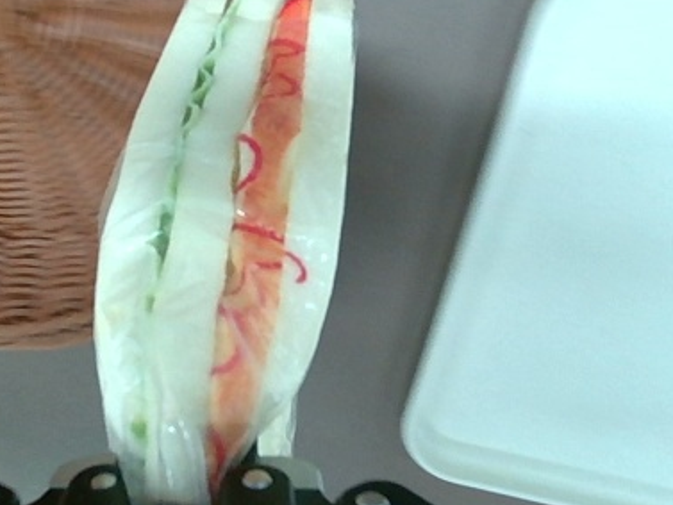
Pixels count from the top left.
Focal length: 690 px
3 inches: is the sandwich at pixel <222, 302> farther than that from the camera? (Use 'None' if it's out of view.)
yes
